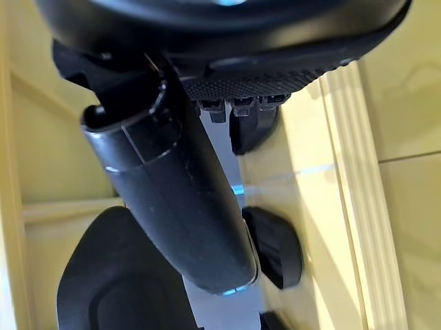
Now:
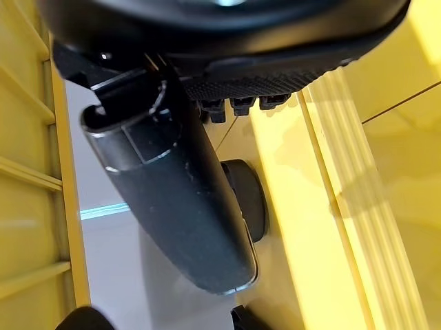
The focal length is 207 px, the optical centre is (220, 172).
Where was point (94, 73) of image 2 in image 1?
on the gripper
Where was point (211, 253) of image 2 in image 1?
moved
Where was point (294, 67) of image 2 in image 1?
on the gripper
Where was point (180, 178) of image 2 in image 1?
on the gripper
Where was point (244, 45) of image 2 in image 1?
on the gripper
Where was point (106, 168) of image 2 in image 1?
on the gripper
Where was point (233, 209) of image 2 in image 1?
on the gripper
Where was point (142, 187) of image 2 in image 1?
on the gripper
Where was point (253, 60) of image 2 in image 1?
on the gripper
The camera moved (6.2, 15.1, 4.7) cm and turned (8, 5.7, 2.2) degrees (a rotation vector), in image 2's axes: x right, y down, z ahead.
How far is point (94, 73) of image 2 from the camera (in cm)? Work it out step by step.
Same point in image 1: it moves with the camera, so can't triangulate
Depth by eye ≈ 4.7 cm
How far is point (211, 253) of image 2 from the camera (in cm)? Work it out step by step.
Same point in image 1: it moved, so can't triangulate
Depth by eye ≈ 7.0 cm
